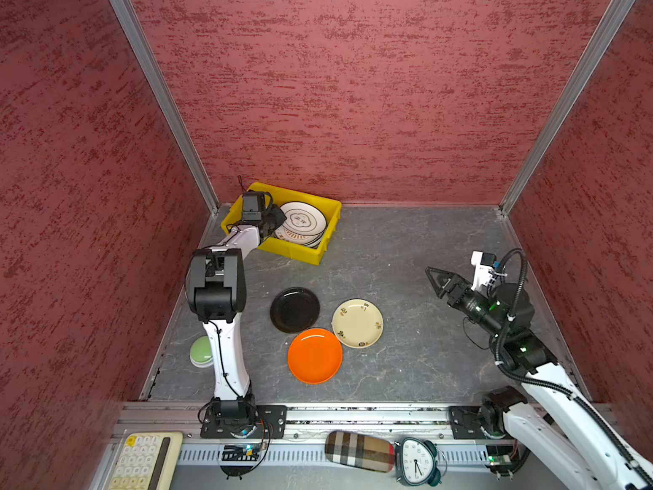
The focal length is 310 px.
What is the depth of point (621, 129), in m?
0.765
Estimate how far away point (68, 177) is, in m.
0.616
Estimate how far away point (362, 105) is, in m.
0.950
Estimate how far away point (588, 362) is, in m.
0.856
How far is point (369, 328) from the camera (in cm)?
90.1
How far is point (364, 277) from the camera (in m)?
1.033
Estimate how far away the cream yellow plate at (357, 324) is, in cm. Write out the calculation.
Actual span ≈ 15.1 cm
Edges: (357, 298), (357, 349)
Span in pixels = 349 - 298 = 51 px
Distance = focal length * actual span / span in pixels = 310 * 15.1 / 51 = 91.8 cm
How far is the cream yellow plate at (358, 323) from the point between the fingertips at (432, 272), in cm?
29.5
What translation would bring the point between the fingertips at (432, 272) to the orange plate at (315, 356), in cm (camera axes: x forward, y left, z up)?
9.0, 29.9, -24.5
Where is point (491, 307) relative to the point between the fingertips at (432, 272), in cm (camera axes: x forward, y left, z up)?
-15.2, -7.3, -5.1
